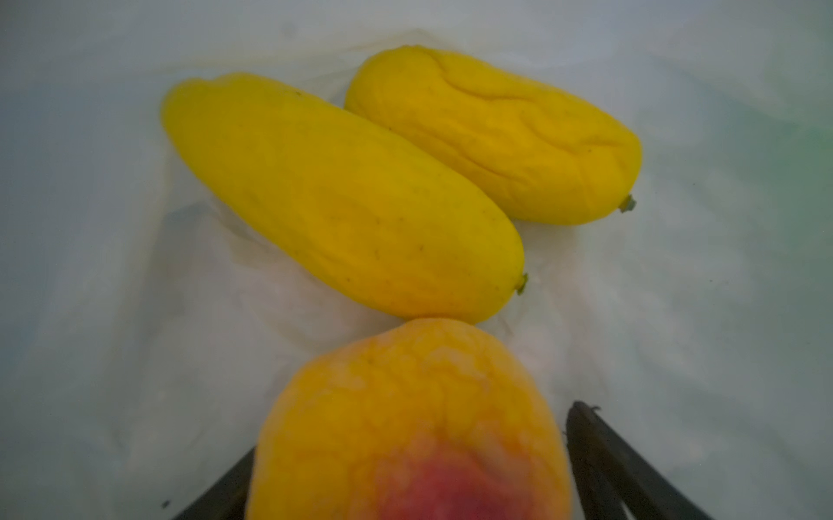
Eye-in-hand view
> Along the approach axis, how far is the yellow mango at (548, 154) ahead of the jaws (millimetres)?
39 mm
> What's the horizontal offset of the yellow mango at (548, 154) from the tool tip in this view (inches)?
right: 1.5 in
